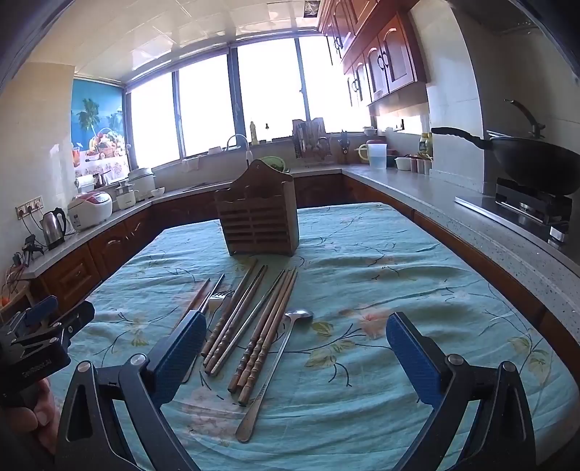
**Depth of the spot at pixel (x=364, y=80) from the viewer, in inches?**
About 48.3 inches from the camera.

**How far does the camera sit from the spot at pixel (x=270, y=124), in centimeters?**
Depth: 186.6 centimeters.

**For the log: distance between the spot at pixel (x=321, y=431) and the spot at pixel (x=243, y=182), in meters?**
It comes to 0.441 meters.

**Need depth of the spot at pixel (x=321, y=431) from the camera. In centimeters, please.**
12.7 centimeters or so.

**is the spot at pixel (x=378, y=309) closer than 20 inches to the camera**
Yes

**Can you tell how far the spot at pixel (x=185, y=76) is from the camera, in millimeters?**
Somewhere near 1577 millimeters.

